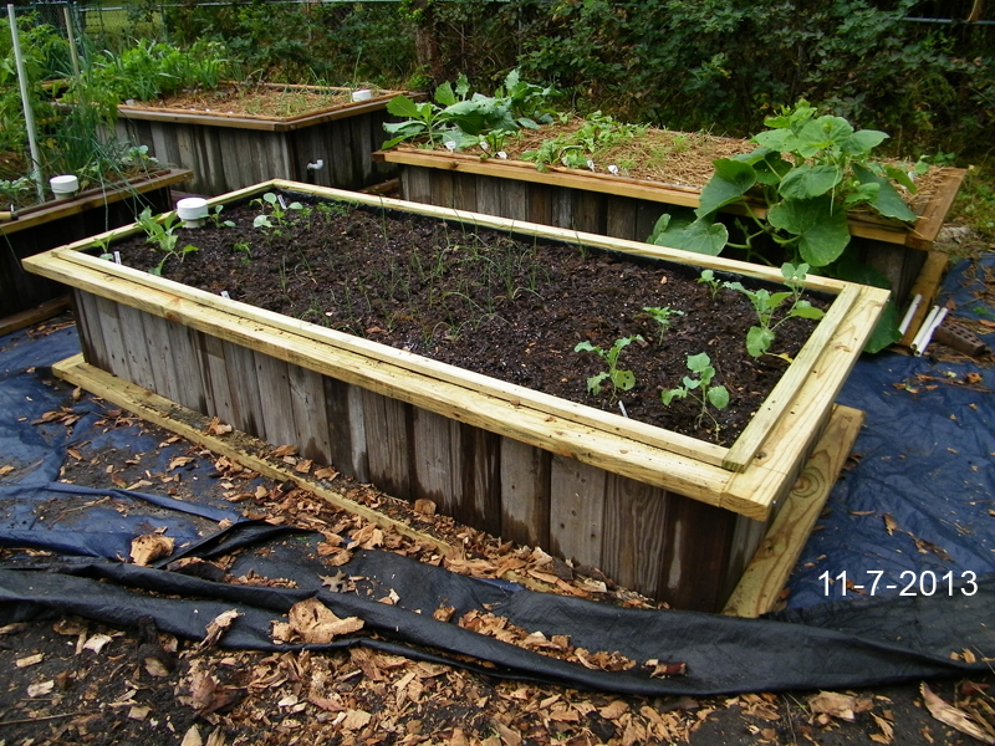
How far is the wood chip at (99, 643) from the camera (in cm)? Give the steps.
Edges: (82, 648), (112, 639)
True size ≈ 6.8 cm
Apparent size = sqrt((112 - 82)^2 + (648 - 639)^2) = 31 px
Focal length ≈ 810 px
Depth = focal length * true size / apparent size = 810 * 6.8 / 31 = 177.7 cm
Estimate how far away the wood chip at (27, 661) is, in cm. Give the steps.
Edges: (15, 664), (43, 657)
True size ≈ 6.6 cm
Apparent size = sqrt((43 - 15)^2 + (664 - 657)^2) = 29 px
Depth = focal length * true size / apparent size = 810 * 6.6 / 29 = 184.3 cm
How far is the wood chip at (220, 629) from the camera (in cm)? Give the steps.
Edges: (234, 609), (201, 649)
True size ≈ 11.4 cm
Apparent size = sqrt((234 - 201)^2 + (649 - 609)^2) = 52 px
Depth = focal length * true size / apparent size = 810 * 11.4 / 52 = 177.6 cm
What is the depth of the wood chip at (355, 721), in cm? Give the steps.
Edges: (343, 720), (370, 720)
True size ≈ 5.6 cm
Apparent size = 370 - 343 = 27 px
Depth = focal length * true size / apparent size = 810 * 5.6 / 27 = 168.0 cm
